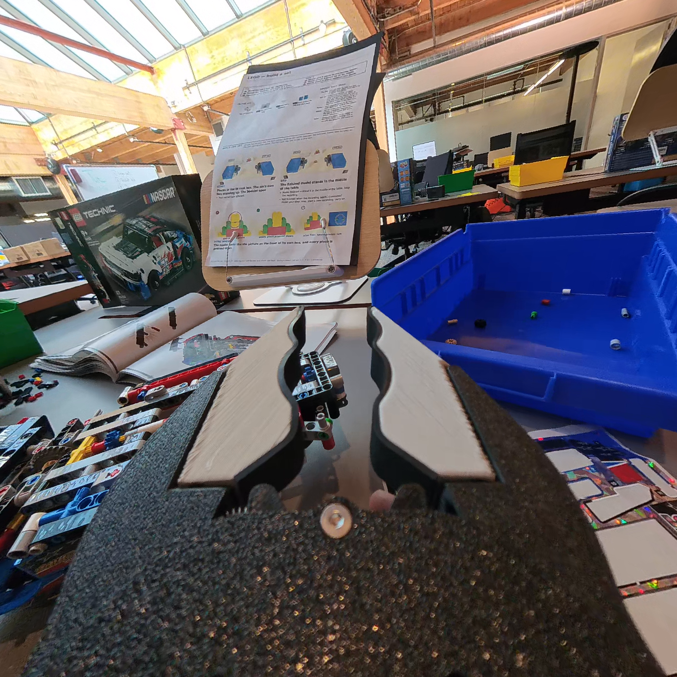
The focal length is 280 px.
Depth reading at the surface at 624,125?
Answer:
about 120.6 cm
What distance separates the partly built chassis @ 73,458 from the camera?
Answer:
about 17.4 cm
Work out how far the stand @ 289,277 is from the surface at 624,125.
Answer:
about 169.3 cm
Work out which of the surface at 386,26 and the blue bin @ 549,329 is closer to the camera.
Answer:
the blue bin @ 549,329
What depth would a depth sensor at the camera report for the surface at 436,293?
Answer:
about 35.7 cm
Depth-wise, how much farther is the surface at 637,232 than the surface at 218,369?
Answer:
about 10.3 cm
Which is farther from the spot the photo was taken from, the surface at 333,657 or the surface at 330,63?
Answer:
the surface at 330,63
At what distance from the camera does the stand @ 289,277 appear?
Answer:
about 47.2 cm
